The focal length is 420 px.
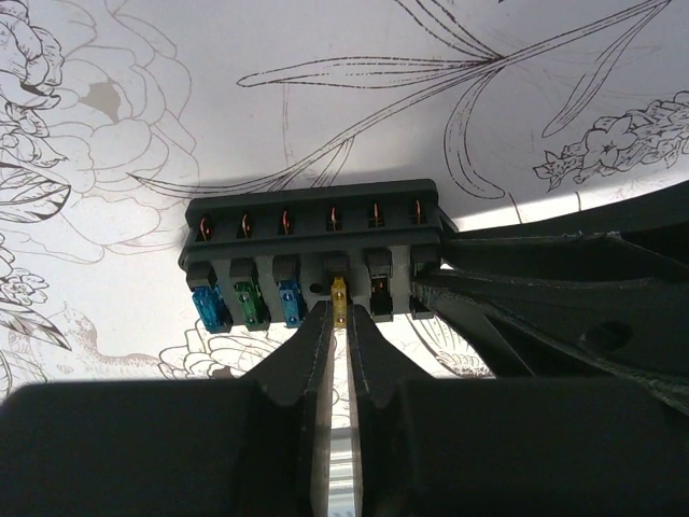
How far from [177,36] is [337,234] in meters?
0.078

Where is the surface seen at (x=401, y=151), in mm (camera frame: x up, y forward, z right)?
(39, 150, 20)

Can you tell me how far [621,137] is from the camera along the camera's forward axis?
147mm

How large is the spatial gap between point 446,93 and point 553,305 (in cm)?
7.8

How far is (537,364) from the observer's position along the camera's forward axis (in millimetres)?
114

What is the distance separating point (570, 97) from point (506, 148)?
0.025 metres

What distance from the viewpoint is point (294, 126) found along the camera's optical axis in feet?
0.472

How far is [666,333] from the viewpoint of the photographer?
0.070 m

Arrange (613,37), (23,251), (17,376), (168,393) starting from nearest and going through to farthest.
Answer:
(168,393) < (613,37) < (23,251) < (17,376)

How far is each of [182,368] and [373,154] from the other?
6.41 inches

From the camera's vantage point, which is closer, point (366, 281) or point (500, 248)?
point (500, 248)

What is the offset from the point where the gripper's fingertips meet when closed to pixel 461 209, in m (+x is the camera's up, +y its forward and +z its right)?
(0.038, 0.017, 0.052)

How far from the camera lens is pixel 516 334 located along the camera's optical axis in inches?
4.63

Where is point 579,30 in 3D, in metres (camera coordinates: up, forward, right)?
(0.069, 0.125, 0.070)

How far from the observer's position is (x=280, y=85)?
13.5 cm

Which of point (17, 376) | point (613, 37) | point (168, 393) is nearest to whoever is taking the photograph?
point (168, 393)

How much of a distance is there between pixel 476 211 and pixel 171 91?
0.388 ft

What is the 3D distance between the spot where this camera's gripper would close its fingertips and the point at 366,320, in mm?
32

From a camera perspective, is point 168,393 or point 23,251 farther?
point 23,251

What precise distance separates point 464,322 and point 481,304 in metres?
0.022

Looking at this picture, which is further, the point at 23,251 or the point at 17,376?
the point at 17,376

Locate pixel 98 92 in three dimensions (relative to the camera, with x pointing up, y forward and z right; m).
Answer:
(0.055, 0.136, -0.080)

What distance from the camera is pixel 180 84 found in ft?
0.440

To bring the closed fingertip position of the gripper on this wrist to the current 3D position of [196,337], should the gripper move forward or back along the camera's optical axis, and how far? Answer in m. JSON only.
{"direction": "forward", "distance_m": 0.066}

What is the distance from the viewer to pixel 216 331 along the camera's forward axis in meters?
0.160

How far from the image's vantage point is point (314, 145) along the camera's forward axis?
0.148 metres

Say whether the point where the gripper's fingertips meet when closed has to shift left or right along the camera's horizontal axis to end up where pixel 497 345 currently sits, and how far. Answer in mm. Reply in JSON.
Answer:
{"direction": "right", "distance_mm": 54}
